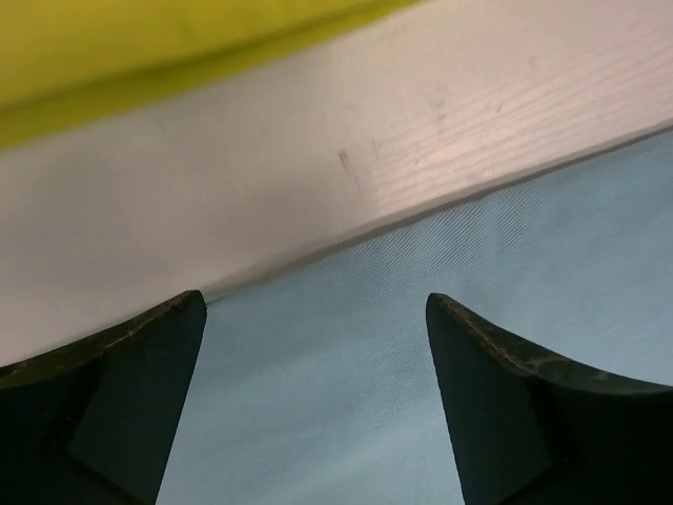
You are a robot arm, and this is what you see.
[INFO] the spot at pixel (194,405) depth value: 238 millimetres
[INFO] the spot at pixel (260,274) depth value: 204 millimetres
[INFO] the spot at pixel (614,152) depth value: 192 millimetres
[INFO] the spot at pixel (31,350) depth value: 214 millimetres
